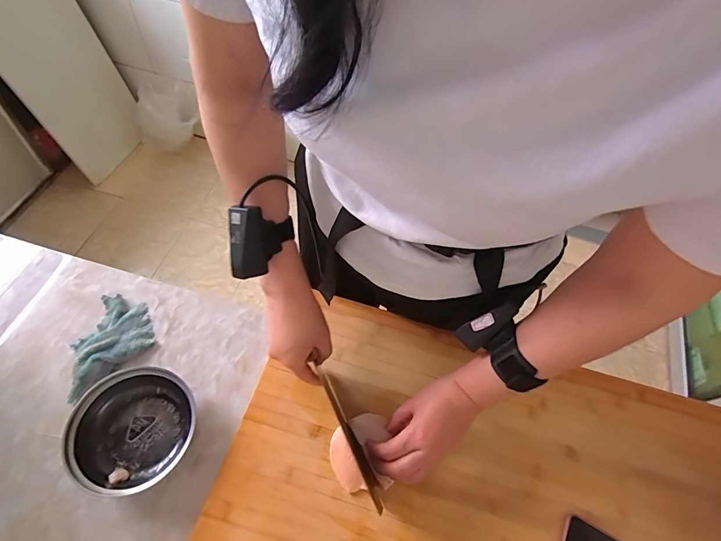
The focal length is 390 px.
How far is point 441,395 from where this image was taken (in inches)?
17.82

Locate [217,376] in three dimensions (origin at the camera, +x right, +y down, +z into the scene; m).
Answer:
(-0.204, 0.152, 0.561)

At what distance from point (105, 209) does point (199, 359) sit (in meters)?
1.44

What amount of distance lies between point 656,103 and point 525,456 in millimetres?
501

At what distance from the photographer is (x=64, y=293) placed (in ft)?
2.00

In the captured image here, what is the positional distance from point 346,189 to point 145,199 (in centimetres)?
165.6

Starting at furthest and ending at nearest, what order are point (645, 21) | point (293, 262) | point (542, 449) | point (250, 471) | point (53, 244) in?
point (53, 244) → point (542, 449) → point (250, 471) → point (293, 262) → point (645, 21)

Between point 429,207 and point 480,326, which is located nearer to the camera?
point 429,207

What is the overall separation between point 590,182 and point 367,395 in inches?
17.35

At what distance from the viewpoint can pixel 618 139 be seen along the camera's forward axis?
0.574ft

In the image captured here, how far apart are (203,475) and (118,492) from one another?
91mm

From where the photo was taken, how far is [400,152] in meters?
0.23

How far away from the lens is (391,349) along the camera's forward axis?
59.2 centimetres

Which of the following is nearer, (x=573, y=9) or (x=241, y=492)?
(x=573, y=9)

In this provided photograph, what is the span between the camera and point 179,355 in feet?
1.88

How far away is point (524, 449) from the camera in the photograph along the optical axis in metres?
0.54

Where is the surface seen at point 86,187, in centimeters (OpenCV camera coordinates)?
(-124.6, -37.9, 178.3)

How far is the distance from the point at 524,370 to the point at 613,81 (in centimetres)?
29.6

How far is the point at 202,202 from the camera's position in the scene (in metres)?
1.73

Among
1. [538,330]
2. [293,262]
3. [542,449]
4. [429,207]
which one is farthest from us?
[542,449]

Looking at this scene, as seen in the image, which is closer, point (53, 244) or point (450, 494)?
point (450, 494)

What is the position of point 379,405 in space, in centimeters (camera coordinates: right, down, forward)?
(2.7, 19.0, 55.2)

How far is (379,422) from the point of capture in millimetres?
510
